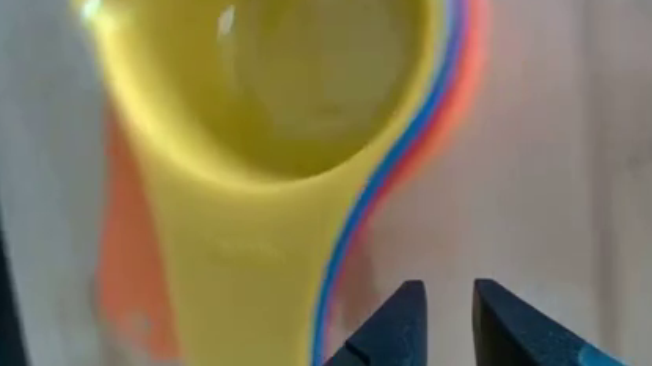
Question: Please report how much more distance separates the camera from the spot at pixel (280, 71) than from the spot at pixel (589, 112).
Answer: Along the optical axis, the spot at pixel (280, 71) lies beyond the spot at pixel (589, 112) by 0.030 metres.

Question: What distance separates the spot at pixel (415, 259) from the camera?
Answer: The distance between the camera and the spot at pixel (415, 259) comes out to 0.159 metres.

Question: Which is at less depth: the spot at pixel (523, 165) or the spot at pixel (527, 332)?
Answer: In the depth comparison of the spot at pixel (523, 165) and the spot at pixel (527, 332), the closer one is the spot at pixel (527, 332).

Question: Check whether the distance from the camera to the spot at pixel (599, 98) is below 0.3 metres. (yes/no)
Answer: Yes.

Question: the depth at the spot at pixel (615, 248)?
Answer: From where the picture was taken, the spot at pixel (615, 248) is about 0.136 metres away.

